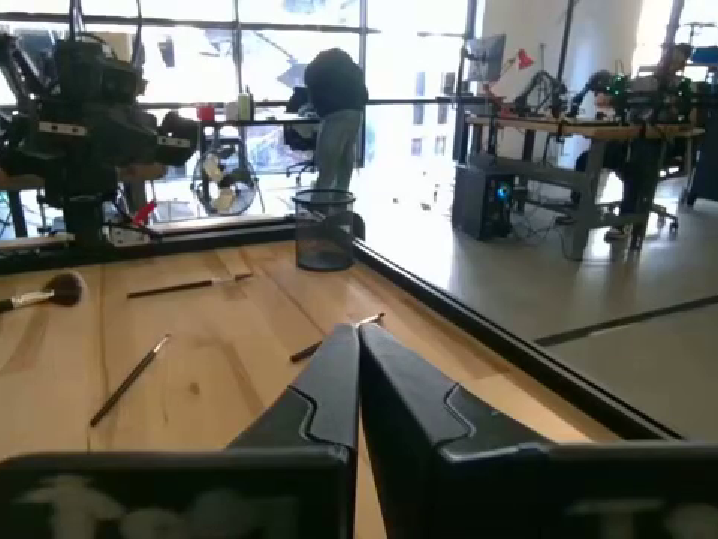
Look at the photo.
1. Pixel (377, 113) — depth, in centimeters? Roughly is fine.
462 centimeters.
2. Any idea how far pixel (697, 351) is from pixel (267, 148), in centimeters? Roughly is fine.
348 centimeters.
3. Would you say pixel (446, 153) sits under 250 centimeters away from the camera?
No.
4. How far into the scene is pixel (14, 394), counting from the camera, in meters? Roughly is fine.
0.39 meters.
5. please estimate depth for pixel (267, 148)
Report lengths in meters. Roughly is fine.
4.38 meters.
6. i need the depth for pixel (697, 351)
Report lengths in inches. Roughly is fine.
86 inches.
